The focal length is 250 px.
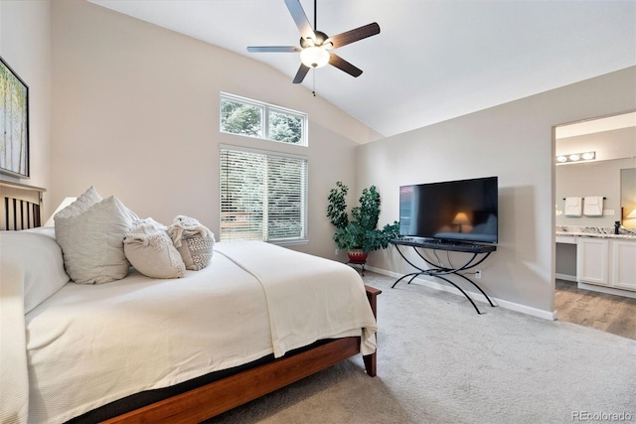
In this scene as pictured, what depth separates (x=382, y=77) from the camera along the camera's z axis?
380 centimetres

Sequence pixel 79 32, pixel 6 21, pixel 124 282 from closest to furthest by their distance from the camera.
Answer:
pixel 124 282 → pixel 6 21 → pixel 79 32

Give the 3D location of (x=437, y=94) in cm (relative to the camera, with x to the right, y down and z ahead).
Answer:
(179, -176, 378)

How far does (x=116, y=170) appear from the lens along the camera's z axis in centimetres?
309

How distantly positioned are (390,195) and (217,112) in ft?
10.3

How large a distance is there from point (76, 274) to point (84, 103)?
8.58 feet

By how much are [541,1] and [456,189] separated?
6.33 feet

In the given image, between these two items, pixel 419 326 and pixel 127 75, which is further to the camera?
pixel 127 75

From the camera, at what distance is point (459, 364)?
192 cm

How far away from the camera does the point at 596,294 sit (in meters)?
3.59

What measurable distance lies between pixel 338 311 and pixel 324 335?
17 centimetres

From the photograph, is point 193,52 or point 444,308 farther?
point 193,52

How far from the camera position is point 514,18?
2.51 m

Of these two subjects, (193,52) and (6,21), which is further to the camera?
(193,52)

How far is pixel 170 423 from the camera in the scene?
3.72 feet

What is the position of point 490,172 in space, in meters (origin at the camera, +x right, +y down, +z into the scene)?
(2.23, -0.51, 3.26)

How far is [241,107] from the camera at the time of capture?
410cm

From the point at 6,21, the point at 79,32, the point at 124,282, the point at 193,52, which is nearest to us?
the point at 124,282

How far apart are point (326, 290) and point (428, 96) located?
11.9 feet

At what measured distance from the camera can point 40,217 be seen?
215 cm

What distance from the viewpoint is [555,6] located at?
232cm

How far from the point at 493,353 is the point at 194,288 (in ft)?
7.76

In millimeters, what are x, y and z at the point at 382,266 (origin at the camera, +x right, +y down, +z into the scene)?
(1207, 1029, 4754)
